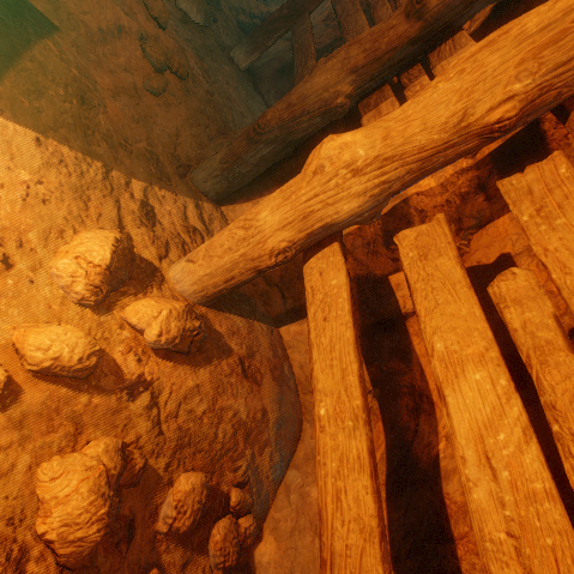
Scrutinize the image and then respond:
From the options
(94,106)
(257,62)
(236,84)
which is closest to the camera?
(94,106)

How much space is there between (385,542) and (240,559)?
3.83ft

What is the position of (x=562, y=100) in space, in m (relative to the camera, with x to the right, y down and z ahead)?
(1.09, -0.73, 1.48)

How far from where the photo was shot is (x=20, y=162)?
1955 millimetres

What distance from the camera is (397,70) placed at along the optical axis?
250 cm

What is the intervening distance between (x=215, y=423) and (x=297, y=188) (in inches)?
53.4

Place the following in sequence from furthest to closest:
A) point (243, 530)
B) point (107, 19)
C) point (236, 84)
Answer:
point (236, 84), point (107, 19), point (243, 530)

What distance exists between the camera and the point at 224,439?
2161 millimetres

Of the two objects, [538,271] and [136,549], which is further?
[538,271]

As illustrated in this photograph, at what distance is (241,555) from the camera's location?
6.65ft

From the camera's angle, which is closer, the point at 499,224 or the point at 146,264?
the point at 499,224

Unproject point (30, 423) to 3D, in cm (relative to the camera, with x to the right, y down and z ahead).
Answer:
(-100, 54, 155)

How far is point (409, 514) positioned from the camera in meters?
1.73

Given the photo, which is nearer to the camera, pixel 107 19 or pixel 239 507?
pixel 239 507

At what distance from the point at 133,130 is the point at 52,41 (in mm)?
629

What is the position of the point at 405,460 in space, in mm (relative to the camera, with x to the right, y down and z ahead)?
(625, 913, 1949)

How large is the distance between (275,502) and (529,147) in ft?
8.33

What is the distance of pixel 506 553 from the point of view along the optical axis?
968 mm

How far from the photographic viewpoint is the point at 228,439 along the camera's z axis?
7.10ft

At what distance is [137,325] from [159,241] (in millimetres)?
790

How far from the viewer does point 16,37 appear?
7.16ft

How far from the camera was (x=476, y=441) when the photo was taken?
1151mm

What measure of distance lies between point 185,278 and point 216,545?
56.8 inches
